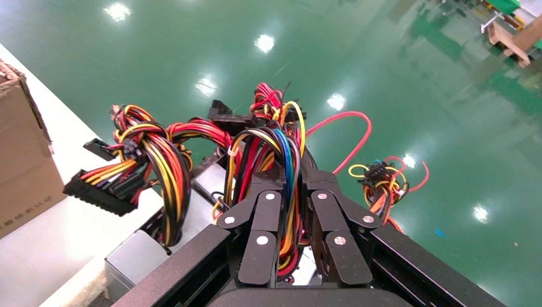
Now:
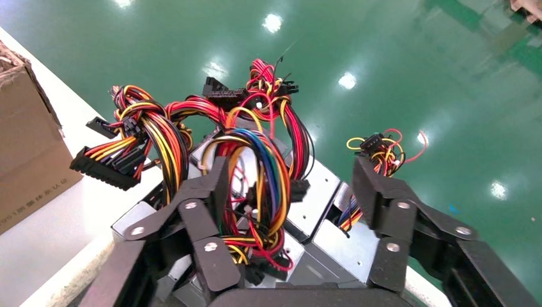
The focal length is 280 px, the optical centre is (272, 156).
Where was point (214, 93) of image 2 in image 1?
[220, 116]
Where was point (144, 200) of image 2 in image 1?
[141, 229]
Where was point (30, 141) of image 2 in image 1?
[17, 157]
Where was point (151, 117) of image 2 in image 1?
[152, 139]
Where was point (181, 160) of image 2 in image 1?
[183, 185]
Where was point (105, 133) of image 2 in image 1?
[103, 155]
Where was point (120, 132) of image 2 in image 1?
[119, 155]
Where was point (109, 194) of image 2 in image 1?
[96, 212]
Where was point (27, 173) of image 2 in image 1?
[9, 190]
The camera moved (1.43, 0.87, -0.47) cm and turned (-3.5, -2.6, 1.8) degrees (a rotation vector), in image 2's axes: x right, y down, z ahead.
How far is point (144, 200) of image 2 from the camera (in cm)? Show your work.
Match in image 1: (141, 229)
Lens distortion: small
With the camera's turn undone = (141, 229) rotated by (3.5, 2.6, -1.8) degrees = (160, 213)
Parallax in x = 160 - 144 = 16 px
Pixels from centre = 160 - 272 = -112 px
Depth = (focal length * move right - pixels from centre * move ahead) / parallax = (280 * 1.43 - (-112) * (-0.47)) / 16 = (400.4 - 52.64) / 16 = 347.76 / 16 = 21.7 cm
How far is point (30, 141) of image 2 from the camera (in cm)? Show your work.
Match in image 1: (17, 157)
Lens distortion: small
With the camera's turn undone = (17, 157) rotated by (3.5, 2.6, -1.8) degrees = (39, 148)
Parallax in x = 39 - 30 = 9 px, too small to triangulate
Estimated depth ~ 34.4 cm
